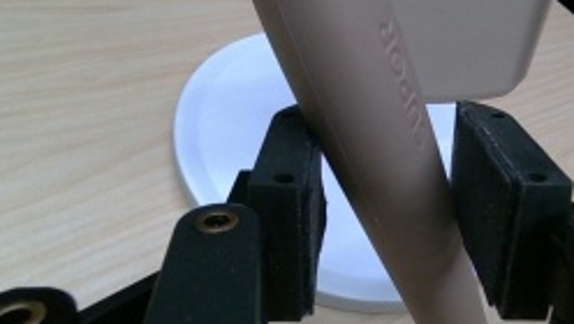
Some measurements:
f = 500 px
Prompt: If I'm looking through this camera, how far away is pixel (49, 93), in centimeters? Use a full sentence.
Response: The camera is separated from pixel (49, 93) by 29.4 cm.

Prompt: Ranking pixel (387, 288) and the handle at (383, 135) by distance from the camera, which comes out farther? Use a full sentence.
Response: Looking at pixel (387, 288) and the handle at (383, 135), the one further back is pixel (387, 288).

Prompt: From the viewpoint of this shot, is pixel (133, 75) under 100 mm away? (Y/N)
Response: N.

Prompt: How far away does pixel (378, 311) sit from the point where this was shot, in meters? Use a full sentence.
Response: The depth of pixel (378, 311) is 0.242 m.

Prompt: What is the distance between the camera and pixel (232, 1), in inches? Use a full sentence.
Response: From the viewpoint of this photo, pixel (232, 1) is 15.3 in away.

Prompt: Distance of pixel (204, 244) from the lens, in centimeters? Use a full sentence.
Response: The camera is separated from pixel (204, 244) by 7.1 cm.

